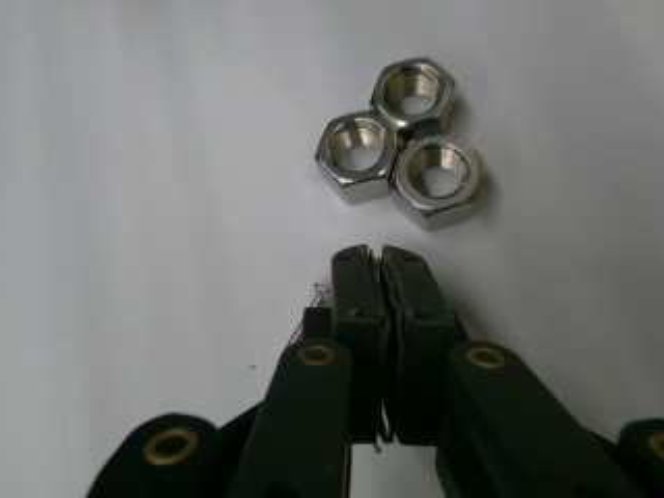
<question>Which is the closer of the two, pixel (63,185) or pixel (662,260)?
(1) pixel (662,260) (2) pixel (63,185)</question>
<answer>(1)</answer>
<question>Which is the closer of the two, pixel (115,133) or pixel (233,345)?
(1) pixel (233,345) (2) pixel (115,133)</question>
<answer>(1)</answer>
<question>Which is the closer of the two, pixel (366,320) or pixel (627,179)?
(1) pixel (627,179) (2) pixel (366,320)</question>
<answer>(2)</answer>
